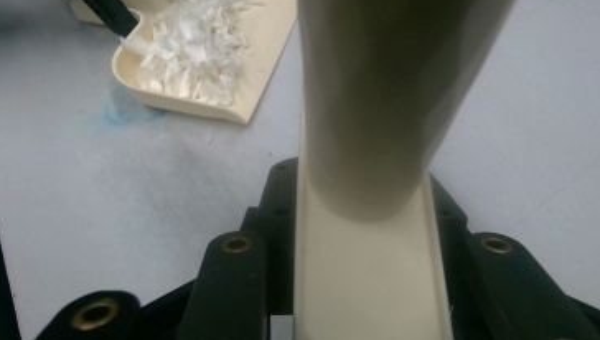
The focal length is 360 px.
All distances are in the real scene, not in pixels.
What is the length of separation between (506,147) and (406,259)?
189 mm

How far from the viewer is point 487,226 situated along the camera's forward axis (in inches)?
7.72

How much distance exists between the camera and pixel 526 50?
26.6cm

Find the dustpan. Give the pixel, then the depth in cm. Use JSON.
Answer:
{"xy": [192, 55], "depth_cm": 26.0}

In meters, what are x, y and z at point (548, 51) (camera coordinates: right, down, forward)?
(0.189, -0.090, 0.264)

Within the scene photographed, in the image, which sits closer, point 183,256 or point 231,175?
point 183,256

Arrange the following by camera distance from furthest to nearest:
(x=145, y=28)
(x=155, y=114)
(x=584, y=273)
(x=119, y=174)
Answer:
(x=145, y=28) → (x=155, y=114) → (x=119, y=174) → (x=584, y=273)

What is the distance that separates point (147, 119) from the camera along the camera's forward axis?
256 millimetres

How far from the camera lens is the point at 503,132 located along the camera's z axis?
0.750 feet

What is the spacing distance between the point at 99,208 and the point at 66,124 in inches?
3.16

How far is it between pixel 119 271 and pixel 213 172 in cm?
7.6

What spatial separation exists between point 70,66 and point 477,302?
330mm

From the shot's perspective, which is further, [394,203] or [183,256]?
[183,256]

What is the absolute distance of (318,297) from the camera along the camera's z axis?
0.227 ft

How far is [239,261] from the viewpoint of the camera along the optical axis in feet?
0.225

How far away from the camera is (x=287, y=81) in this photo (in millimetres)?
265

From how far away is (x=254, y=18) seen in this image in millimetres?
305

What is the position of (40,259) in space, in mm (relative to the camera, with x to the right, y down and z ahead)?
(-147, 51, 208)
